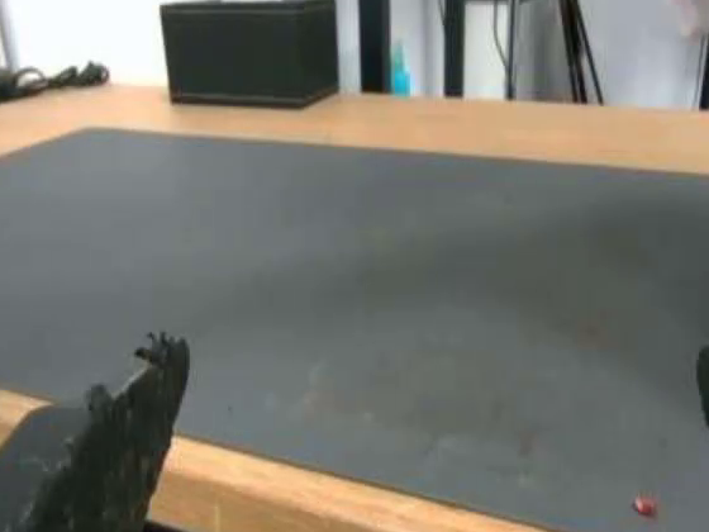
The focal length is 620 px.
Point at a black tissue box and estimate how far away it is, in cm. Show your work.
Position in the image: (241, 53)
Opposite edges: (166, 56), (335, 51)
Size in pixels = √((335 − 166)² + (56 − 51)²) = 169 px
Actual size ≈ 22.6 cm
Distance = focal length × actual size / size in pixels = 620 × 22.6 / 169 = 82.9 cm
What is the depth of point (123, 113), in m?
0.816
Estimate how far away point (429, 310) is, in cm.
35.7
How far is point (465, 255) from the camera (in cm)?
41.4
